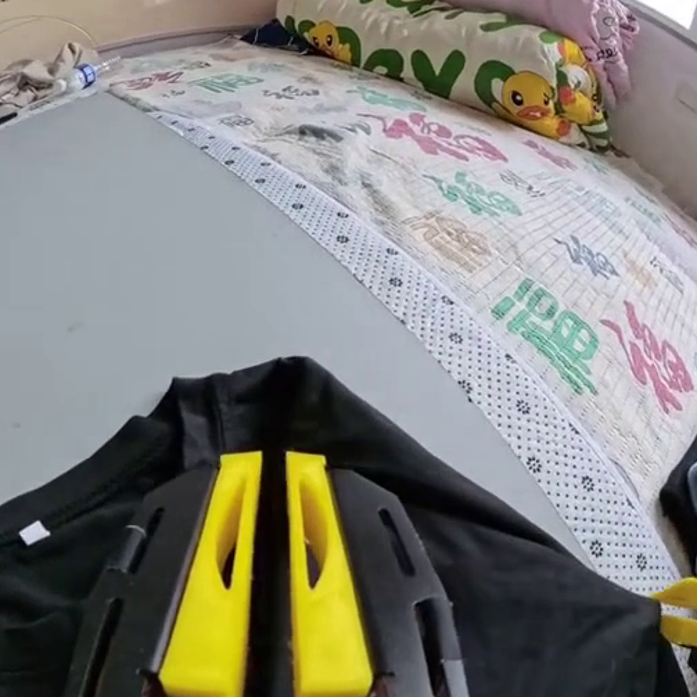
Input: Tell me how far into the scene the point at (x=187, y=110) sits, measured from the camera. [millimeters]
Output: Roughly 944 mm.
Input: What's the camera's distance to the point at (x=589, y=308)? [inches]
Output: Roughly 23.1 in.
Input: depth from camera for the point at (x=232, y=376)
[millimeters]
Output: Roughly 325 mm.
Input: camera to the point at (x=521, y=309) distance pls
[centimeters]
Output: Roughly 53.4 cm.
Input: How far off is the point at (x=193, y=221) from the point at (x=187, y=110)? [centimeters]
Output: Roughly 66.7 cm.
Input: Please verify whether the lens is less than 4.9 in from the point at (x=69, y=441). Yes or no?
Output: No.
